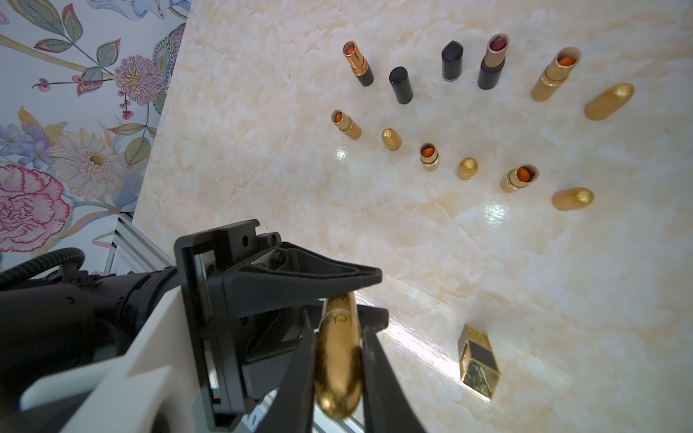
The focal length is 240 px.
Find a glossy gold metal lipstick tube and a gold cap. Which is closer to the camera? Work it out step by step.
Glossy gold metal lipstick tube: pixel (338, 357), depth ≈ 8.1 cm
Gold cap: pixel (574, 199), depth ≈ 20.7 cm
Comparison: 8.1 < 20.7
Closer to the camera: glossy gold metal lipstick tube
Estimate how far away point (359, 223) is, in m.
0.320
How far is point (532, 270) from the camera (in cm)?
24.3
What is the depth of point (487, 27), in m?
0.272
